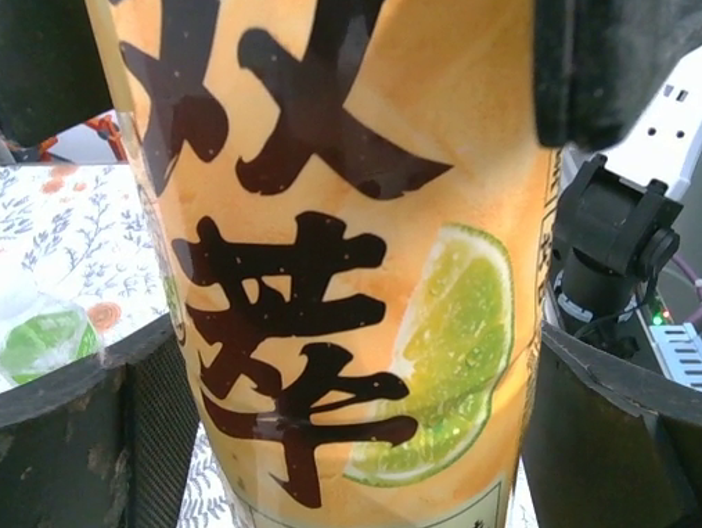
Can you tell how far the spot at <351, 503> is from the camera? ~81 mm
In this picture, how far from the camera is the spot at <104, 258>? ~588 mm
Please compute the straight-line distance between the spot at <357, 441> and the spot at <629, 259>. ~389 mm
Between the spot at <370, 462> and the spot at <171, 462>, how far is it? ~62 mm
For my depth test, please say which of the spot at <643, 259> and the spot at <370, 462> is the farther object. The spot at <643, 259>
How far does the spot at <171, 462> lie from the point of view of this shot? ~119 mm
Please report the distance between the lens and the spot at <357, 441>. ~75 mm
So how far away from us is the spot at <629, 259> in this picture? ~404 mm
